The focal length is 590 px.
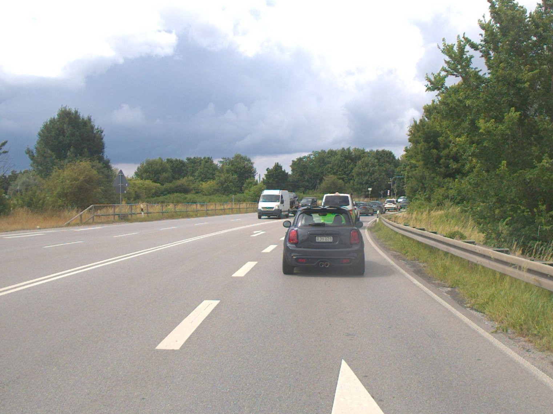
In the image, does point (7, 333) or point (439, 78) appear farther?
point (439, 78)

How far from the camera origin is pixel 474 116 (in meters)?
15.6

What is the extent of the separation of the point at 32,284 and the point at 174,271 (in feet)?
9.79

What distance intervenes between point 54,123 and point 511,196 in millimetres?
70221

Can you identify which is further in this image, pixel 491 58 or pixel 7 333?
pixel 491 58

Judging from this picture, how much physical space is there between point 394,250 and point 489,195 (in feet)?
11.8

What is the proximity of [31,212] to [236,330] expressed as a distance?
41855 millimetres

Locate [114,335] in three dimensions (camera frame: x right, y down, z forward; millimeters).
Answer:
(-1829, 1381, 6720)

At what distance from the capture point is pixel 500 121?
15.9 m

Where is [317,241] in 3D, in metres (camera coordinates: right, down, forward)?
(0.81, 0.65, 11.68)

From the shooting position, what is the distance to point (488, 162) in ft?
49.0

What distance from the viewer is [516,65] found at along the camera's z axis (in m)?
15.6

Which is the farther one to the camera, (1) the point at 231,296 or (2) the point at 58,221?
(2) the point at 58,221

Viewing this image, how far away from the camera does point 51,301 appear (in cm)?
893

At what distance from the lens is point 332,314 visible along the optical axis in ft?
26.1

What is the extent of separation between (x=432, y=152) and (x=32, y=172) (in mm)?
50865

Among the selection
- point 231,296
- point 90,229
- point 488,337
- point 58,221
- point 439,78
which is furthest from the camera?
point 58,221

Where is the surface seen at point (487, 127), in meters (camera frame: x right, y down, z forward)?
(5.04, -1.82, 13.84)

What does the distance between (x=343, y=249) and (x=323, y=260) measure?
451 mm

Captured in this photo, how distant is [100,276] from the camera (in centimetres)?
1203

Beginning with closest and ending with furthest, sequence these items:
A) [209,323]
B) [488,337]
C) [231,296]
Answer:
[488,337], [209,323], [231,296]

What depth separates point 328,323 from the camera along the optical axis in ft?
24.5

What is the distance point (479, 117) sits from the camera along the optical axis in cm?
1507
